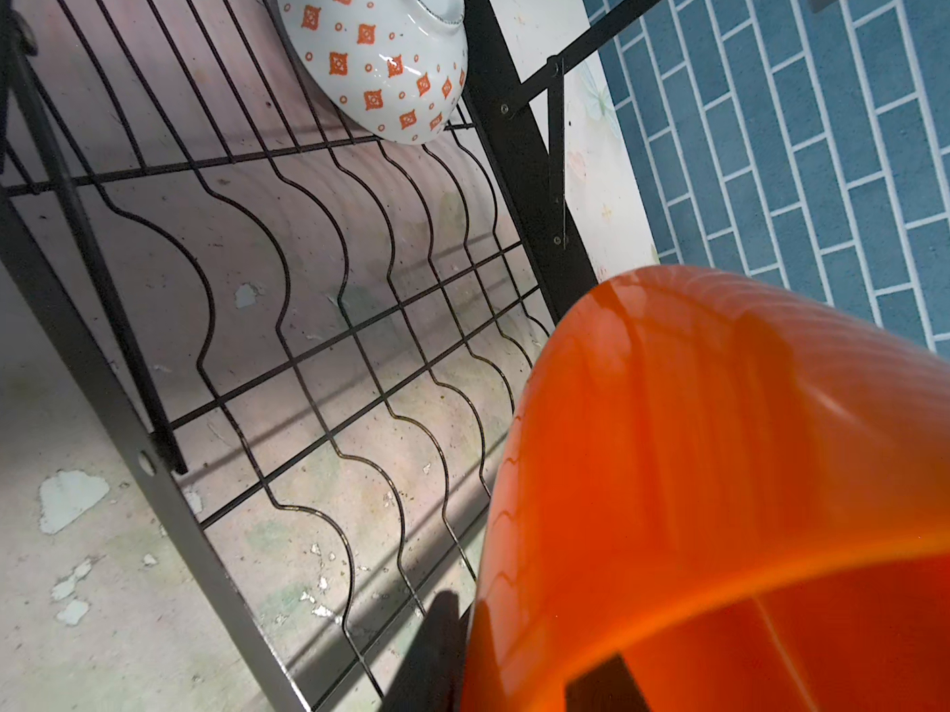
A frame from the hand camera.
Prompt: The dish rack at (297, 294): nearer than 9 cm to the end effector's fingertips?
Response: Nope

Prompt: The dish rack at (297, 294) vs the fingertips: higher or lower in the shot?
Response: Higher

